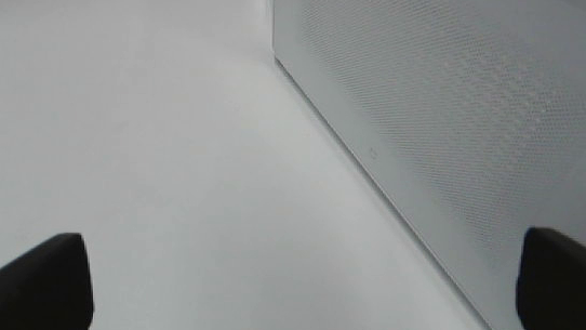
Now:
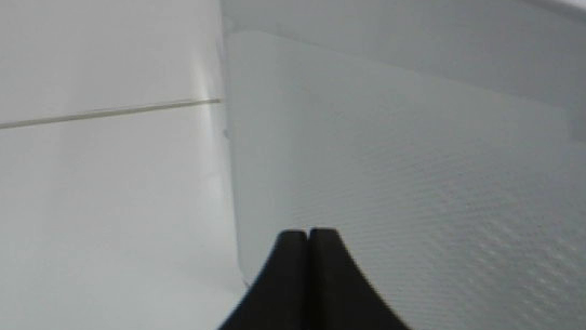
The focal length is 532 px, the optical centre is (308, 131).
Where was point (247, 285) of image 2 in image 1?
[275, 62]
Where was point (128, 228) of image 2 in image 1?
[200, 20]
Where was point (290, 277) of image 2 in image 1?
on the gripper
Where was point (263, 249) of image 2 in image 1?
[288, 27]
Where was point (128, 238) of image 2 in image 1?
[200, 26]
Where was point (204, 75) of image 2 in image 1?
out of view
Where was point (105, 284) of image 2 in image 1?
[185, 49]
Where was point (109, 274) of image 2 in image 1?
[188, 44]
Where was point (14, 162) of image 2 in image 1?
out of view
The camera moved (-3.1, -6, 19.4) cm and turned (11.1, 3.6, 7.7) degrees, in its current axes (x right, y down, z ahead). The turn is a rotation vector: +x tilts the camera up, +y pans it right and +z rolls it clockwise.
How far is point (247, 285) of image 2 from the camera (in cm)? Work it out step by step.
Match in image 1: (275, 62)
Lens distortion: small
With the camera's turn undone = (275, 62) rotated by (-11.1, -3.6, -7.7) degrees = (239, 172)
Shift in y = 172 - 285 = -113 px
Pixels from centre = 172 - 131 = 41 px
Depth = (focal length * move down - pixels from centre * move ahead) / shift = (532 * (-6) - 41 * 19.4) / (-113) = (-3192 - 795.4) / (-113) = -3987.4 / (-113) = 35.3 cm
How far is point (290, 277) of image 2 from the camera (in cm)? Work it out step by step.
Match in image 1: it moves with the camera, so can't triangulate
Depth by eye ≈ 9.4 cm
